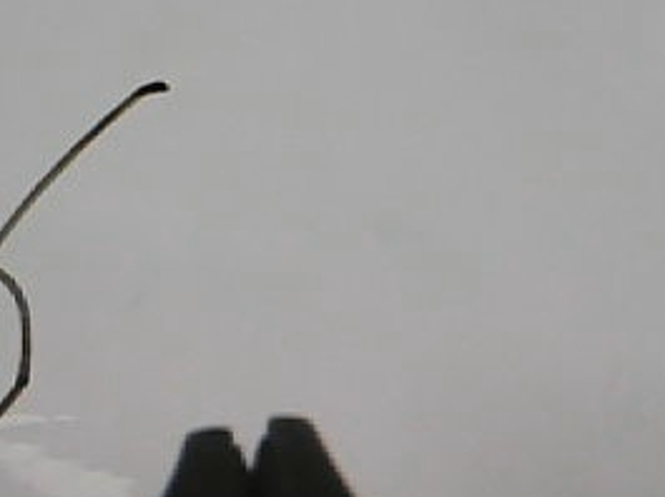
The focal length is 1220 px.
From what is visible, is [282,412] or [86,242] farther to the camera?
[86,242]

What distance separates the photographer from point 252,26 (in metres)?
0.318

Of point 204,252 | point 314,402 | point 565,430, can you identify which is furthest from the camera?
point 204,252

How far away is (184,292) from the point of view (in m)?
0.301

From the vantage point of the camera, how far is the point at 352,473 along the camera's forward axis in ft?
0.894

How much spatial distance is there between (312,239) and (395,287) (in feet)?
0.080

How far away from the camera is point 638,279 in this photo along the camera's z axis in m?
0.263

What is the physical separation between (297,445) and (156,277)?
0.198 metres

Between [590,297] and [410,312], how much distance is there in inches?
1.55

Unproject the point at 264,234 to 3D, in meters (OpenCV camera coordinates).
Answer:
(-0.016, -0.003, 0.297)

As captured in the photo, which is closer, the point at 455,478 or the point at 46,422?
the point at 455,478

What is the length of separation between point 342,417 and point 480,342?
0.035m

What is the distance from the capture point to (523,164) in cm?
27.9

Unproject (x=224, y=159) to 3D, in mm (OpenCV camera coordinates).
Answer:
(-27, -22, 308)

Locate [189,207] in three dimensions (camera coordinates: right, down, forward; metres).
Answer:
(-0.036, -0.010, 0.308)

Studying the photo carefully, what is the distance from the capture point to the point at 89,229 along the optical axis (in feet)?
1.040

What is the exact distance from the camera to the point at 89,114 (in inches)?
12.93

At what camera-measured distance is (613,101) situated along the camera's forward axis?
0.910ft

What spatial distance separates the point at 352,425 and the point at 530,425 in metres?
0.039

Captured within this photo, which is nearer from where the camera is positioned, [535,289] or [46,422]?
[535,289]

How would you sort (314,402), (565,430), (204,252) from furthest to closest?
(204,252) → (314,402) → (565,430)

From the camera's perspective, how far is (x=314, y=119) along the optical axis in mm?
302

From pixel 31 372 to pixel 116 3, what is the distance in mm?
105
